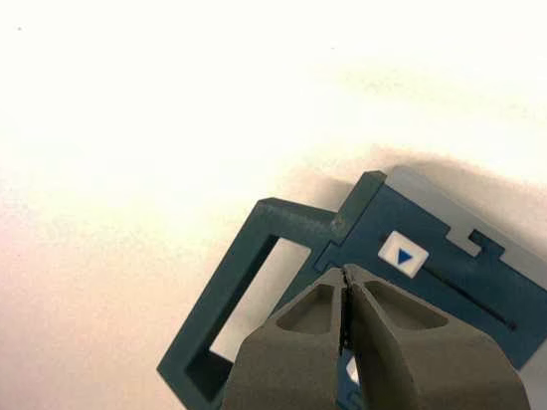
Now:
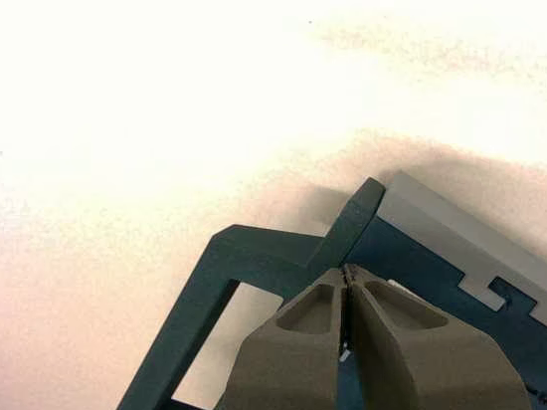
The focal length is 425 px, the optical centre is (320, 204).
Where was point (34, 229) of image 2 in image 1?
[85, 217]
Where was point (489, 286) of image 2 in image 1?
[469, 237]
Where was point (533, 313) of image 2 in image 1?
[501, 257]
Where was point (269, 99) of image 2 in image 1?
[294, 108]
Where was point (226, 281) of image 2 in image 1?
[267, 236]
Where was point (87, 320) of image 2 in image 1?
[125, 299]
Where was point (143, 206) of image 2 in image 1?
[183, 197]
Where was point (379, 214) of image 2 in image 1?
[386, 183]
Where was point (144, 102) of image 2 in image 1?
[189, 110]
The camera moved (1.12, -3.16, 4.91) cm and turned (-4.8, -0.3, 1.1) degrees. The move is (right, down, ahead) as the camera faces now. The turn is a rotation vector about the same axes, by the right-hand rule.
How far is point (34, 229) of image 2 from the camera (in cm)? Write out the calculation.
Same point in image 1: (85, 217)
Lens distortion: small
Without the rotation = (85, 217) rotated by (4.8, 0.3, -1.1) degrees = (88, 186)
Disparity in x = 88 - 34 = 54 px
Pixels from centre = 88 - 320 = -232 px
Depth = (focal length × move right - pixels from centre × move ahead) / disparity = (425 × 1.12 - (-232) × 4.91) / 54 = (476 - (-1139.12)) / 54 = 1615.12 / 54 = 29.9 cm
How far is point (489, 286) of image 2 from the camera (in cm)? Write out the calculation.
Same point in image 1: (469, 237)
Lens distortion: small
Without the rotation = (469, 237) rotated by (4.8, 0.3, -1.1) degrees = (471, 198)
Disparity in y = 198 - 286 = -88 px
Pixels from centre = 198 - 204 = -6 px
Depth = (focal length × move down - pixels from centre × move ahead) / disparity = (425 × (-3.16) - (-6) × 4.91) / (-88) = (-1343 - (-29.46)) / (-88) = -1313.54 / (-88) = 14.9 cm
